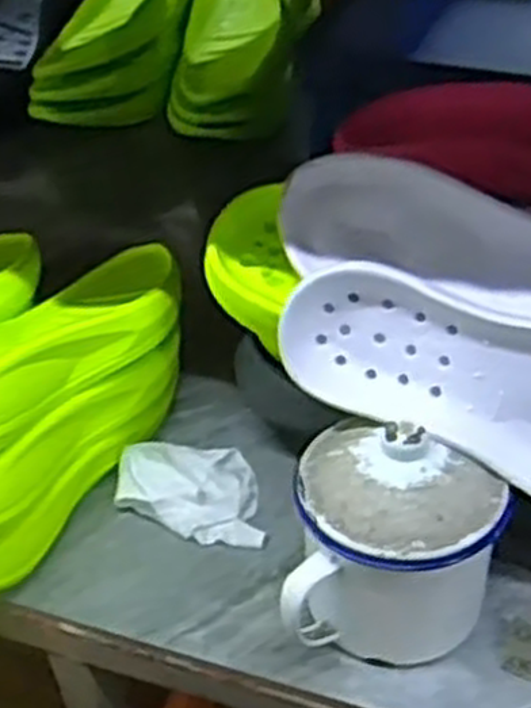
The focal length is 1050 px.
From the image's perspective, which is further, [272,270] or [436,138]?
[436,138]

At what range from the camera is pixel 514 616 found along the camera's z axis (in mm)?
589

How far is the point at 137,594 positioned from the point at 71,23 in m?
0.681

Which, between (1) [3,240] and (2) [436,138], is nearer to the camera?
(2) [436,138]

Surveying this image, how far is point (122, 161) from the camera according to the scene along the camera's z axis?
1.099 metres

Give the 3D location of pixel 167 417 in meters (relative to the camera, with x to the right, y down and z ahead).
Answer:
(-0.070, 0.046, 0.743)

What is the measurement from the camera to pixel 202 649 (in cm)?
58.1

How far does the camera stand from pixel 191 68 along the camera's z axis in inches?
40.43

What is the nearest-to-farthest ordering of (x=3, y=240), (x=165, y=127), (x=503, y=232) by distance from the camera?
(x=503, y=232), (x=3, y=240), (x=165, y=127)

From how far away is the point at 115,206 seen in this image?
3.697ft

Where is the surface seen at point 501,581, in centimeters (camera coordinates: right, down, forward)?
(13.8, 13.3, 61.1)

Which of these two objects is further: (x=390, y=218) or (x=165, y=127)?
(x=165, y=127)

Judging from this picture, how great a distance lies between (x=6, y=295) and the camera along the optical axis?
0.721 meters

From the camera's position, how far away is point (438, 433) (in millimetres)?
541

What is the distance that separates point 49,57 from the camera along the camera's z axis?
1059mm

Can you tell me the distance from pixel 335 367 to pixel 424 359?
4.7cm

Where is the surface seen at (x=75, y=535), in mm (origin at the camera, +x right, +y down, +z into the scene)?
(-122, 116, 657)

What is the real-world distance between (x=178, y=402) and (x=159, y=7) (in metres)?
0.460

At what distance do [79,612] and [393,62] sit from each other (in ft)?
1.410

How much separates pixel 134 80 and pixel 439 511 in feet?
2.197

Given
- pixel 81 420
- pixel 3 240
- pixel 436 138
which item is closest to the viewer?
pixel 81 420

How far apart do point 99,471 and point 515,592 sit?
270 mm

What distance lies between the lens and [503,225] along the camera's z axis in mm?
572
